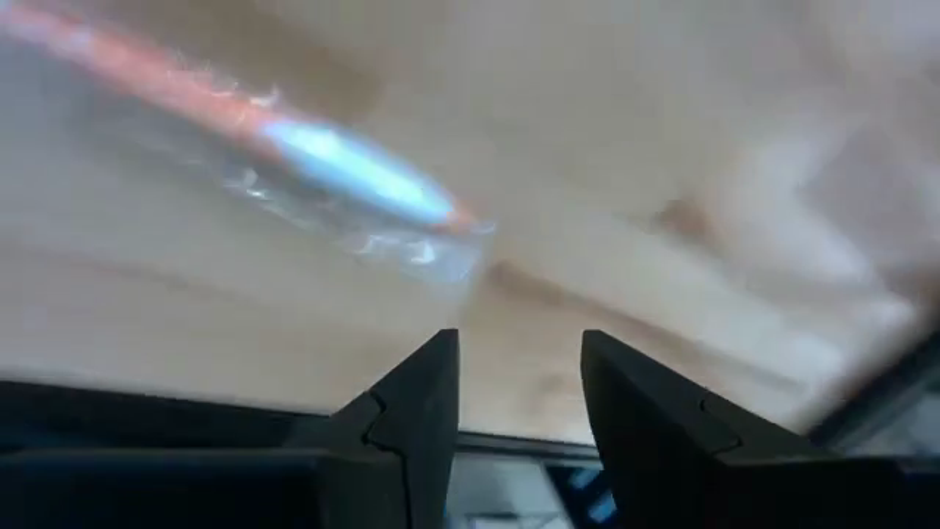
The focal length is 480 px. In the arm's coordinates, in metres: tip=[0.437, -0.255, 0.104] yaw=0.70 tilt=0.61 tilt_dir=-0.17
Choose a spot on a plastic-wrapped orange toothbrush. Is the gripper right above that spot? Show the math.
Plastic-wrapped orange toothbrush: at (341, 174)
Going straight down, the gripper lands at: (404, 166)
Error right in the image ≈ -0.021 m
Error up in the image ≈ 0.002 m
Image right, in the arm's axes = (cos(yaw), sin(yaw)) = (cos(0.70), sin(0.70)) = (0.765, 0.644)
Image up, in the arm's axes = (-sin(yaw), cos(yaw)) = (-0.644, 0.765)
Move = error right × image right + error up × image up = -0.021 × (0.765, 0.644) + 0.002 × (-0.644, 0.765) = (-0.017, -0.012) m
Goal = tip + move = (0.437, -0.255) + (-0.017, -0.012) = (0.420, -0.267) m
Length of the move = √((-0.017)² + (-0.012)²) = 0.021 m
Lined up (within 0.02 m)? 0.021 ≥ 0.02, so no
